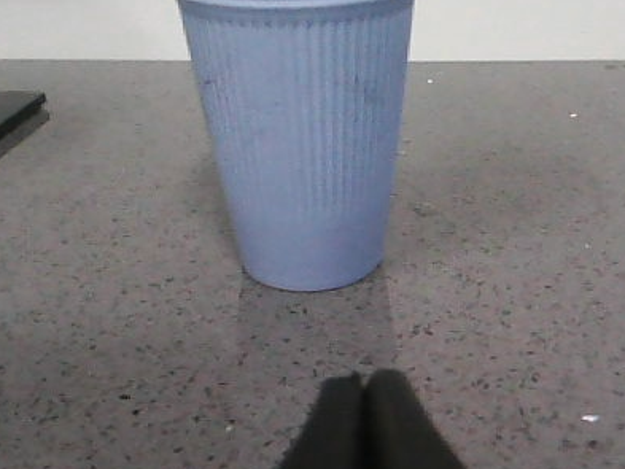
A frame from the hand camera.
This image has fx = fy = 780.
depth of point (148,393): 24.1 cm
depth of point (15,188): 38.7 cm
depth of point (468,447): 21.3 cm
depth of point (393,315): 27.0 cm
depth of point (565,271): 29.2 cm
